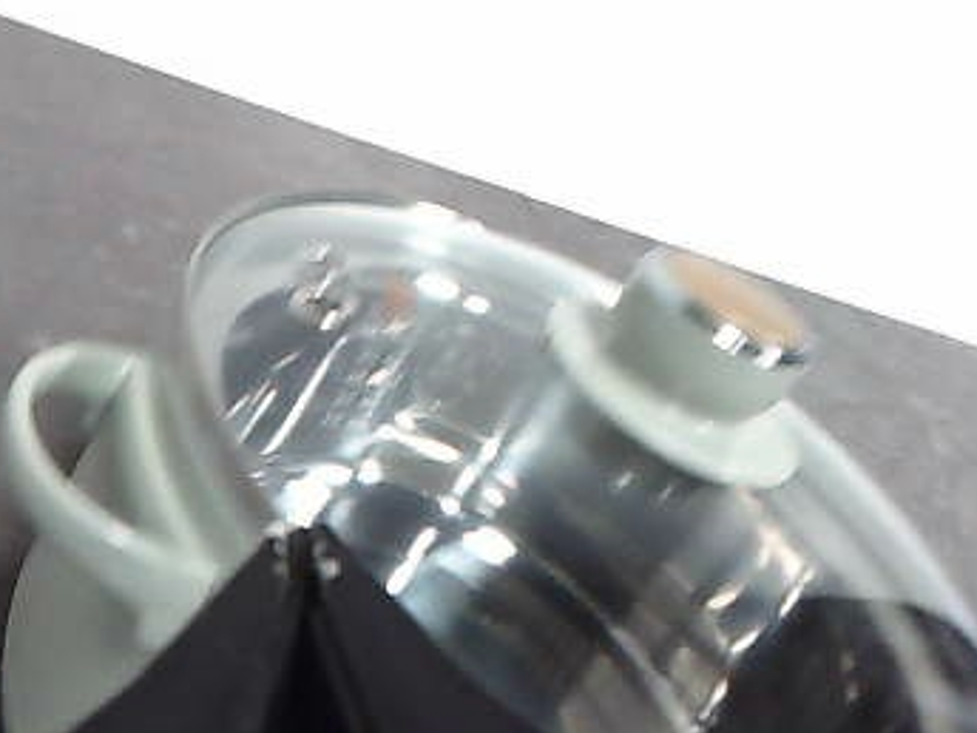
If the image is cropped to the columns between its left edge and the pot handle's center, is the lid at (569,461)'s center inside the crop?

no

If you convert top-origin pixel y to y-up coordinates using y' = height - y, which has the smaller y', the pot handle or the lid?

the pot handle

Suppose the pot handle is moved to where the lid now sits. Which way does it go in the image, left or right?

right

